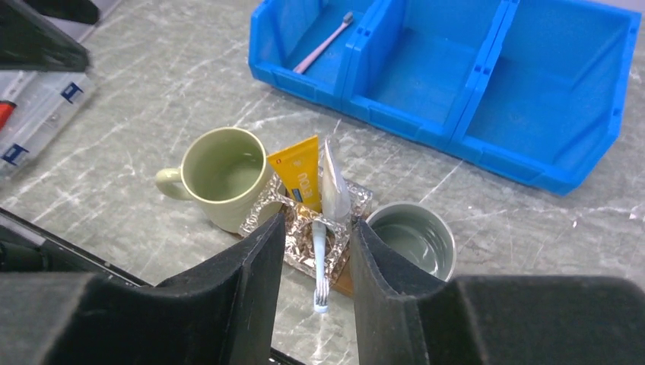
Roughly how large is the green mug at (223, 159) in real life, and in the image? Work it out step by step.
Physical size ~ 9.4 cm
Opposite edges: (197, 203), (242, 128)
Size in the image = sqrt((242 - 197)**2 + (203 - 128)**2) = 87 px
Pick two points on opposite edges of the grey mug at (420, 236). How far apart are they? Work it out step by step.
Physical size ~ 8.3 cm
Opposite edges: (378, 208), (455, 259)
Size in the image = sqrt((455 - 378)**2 + (259 - 208)**2) = 92 px
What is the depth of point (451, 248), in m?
0.30
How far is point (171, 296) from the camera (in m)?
0.04
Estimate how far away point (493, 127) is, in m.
0.48
